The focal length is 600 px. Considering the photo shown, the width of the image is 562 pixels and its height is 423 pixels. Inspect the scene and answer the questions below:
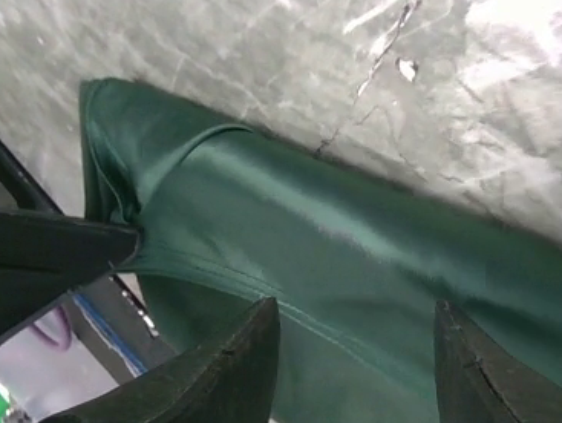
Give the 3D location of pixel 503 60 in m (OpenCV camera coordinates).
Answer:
(0.055, -0.038, 0.145)

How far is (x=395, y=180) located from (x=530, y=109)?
0.174 feet

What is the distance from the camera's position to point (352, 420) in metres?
0.253

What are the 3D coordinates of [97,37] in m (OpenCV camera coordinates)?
(-0.077, -0.073, 0.273)

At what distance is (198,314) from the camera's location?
11.99 inches

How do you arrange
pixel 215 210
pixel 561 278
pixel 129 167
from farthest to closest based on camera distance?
pixel 129 167, pixel 215 210, pixel 561 278

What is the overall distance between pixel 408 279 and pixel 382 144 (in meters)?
0.043

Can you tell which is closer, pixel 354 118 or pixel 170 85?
pixel 354 118

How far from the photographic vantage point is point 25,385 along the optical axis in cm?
71.5

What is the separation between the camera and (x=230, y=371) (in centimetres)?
10.3

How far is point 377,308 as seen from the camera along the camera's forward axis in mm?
204

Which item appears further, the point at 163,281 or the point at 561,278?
the point at 163,281

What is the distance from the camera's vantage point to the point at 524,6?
0.445 ft

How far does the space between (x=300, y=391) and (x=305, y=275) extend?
0.248 feet

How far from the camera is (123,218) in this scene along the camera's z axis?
28.6 centimetres

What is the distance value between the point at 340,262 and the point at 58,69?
18.4cm

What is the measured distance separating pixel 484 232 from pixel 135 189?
0.523ft

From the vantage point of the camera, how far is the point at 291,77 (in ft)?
0.657

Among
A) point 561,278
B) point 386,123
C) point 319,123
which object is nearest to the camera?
point 561,278

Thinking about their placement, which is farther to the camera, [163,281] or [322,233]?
[163,281]

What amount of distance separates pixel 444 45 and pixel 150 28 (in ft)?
0.424

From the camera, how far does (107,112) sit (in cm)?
26.3

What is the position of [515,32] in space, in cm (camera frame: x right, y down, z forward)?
(5.6, -4.3, 14.0)
